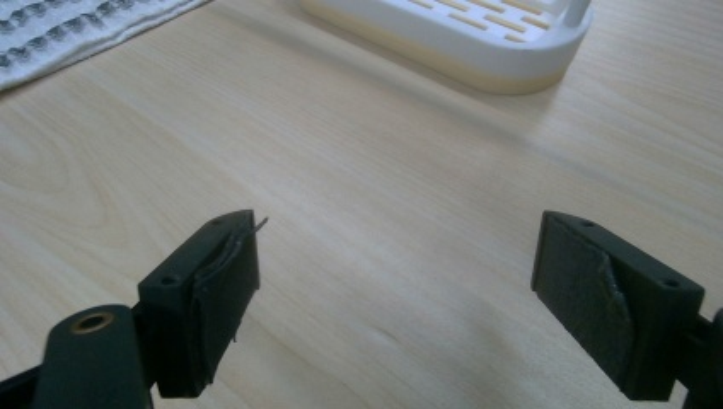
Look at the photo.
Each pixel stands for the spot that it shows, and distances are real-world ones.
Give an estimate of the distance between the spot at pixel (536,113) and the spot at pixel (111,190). That's roughly 18.7 centimeters.
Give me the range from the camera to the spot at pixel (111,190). About 15.6 centimeters from the camera.
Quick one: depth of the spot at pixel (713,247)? 12.8 centimeters, roughly.
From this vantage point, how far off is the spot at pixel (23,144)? Its depth is about 17.2 centimeters.
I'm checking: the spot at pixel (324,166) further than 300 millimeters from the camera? No
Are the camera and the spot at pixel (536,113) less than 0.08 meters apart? No
